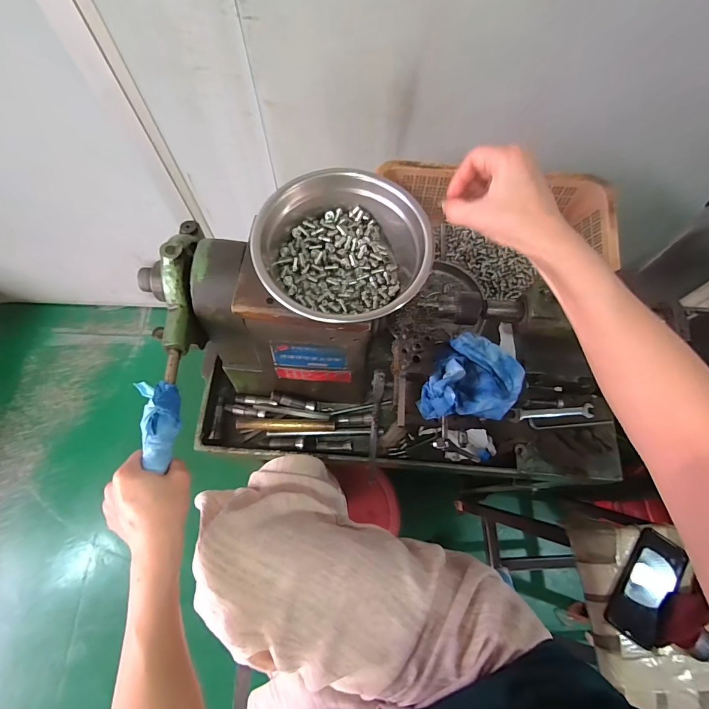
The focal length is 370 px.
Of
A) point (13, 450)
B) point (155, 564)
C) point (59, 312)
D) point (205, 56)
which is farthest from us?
point (59, 312)

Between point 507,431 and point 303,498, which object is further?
point 507,431

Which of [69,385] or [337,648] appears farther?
[69,385]

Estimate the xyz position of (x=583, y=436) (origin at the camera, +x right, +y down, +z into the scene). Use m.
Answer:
(0.364, 0.133, 0.578)

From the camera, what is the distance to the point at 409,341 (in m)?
0.432

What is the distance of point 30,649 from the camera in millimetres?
1061

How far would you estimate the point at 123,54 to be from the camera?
0.640 m

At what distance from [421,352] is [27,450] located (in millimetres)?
1546

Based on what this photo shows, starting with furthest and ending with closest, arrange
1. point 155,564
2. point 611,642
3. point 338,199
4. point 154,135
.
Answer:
1. point 154,135
2. point 611,642
3. point 338,199
4. point 155,564

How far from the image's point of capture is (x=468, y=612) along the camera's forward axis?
36.8cm

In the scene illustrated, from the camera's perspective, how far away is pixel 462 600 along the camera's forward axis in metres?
0.374

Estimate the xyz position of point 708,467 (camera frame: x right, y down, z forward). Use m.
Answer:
(0.234, 0.075, 0.238)

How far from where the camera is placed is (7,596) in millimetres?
1139

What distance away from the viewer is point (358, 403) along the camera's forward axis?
64.4 cm

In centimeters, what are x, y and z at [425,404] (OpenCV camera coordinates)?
(8.4, 6.1, 43.1)

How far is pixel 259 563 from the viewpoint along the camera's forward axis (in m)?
0.354

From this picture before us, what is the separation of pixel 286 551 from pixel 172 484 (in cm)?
13.1

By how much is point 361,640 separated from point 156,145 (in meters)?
0.935

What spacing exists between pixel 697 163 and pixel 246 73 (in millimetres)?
1108

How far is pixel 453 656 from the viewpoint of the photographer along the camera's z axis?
13.49 inches

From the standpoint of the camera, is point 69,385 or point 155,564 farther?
point 69,385

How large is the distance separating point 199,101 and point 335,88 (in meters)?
0.246

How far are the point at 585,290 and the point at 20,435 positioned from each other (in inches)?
67.84
